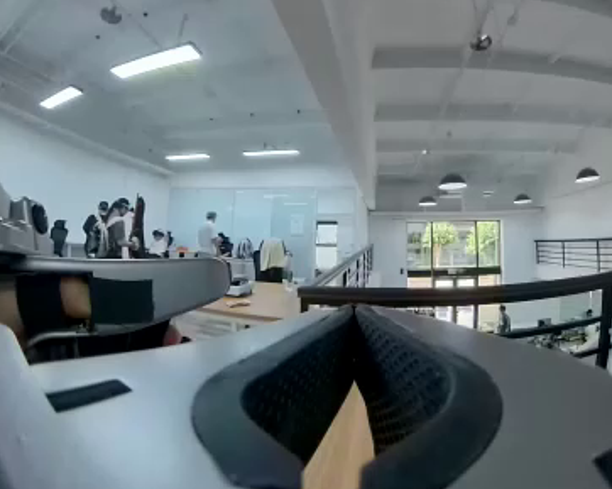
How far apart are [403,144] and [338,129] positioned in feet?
12.729

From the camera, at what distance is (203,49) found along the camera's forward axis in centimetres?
285.7

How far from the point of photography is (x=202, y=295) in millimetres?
139

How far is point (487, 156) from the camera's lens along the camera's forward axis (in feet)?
16.237

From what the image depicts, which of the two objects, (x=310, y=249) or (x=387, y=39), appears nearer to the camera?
(x=387, y=39)

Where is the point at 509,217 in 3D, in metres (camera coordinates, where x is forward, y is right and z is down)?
(5.205, 5.107, -0.463)

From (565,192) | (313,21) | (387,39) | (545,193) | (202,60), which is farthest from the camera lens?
(545,193)

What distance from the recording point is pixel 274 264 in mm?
3457

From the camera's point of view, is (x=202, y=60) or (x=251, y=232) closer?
(x=202, y=60)

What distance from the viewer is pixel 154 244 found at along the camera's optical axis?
6123 mm

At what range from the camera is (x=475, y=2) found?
1.419 metres

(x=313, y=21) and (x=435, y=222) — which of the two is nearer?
(x=313, y=21)

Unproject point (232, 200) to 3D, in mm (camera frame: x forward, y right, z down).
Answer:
(6306, -1833, -1035)

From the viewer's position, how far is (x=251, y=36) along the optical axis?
2.565 m

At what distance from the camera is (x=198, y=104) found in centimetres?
439.0

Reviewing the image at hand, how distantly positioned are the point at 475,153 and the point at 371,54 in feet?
11.616

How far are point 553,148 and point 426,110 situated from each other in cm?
342.1

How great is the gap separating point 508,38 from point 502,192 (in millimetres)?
4472

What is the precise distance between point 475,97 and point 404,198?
10.732ft

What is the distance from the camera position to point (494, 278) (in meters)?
5.462

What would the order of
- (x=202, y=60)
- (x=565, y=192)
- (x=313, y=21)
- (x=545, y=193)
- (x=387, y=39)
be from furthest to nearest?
(x=545, y=193) > (x=565, y=192) > (x=202, y=60) > (x=387, y=39) > (x=313, y=21)

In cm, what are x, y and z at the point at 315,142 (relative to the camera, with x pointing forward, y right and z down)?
(554.5, 16.2, -229.9)

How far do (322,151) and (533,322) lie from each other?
710.2 cm
